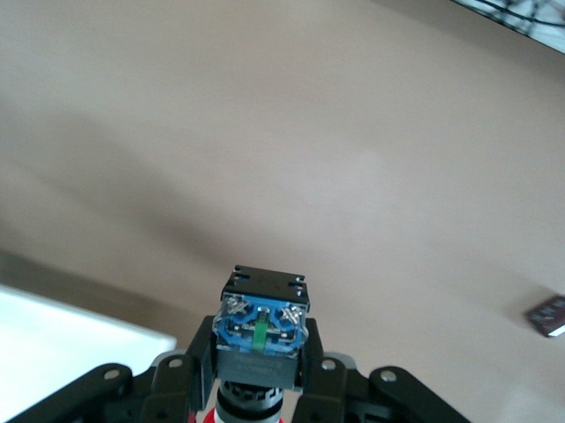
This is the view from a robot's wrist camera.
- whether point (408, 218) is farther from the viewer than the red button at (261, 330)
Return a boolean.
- true
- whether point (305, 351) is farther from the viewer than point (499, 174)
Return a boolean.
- false
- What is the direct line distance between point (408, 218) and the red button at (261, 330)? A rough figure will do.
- 321 millimeters
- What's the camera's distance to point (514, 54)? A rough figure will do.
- 408 millimeters
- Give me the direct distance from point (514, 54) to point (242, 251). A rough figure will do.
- 406 millimeters
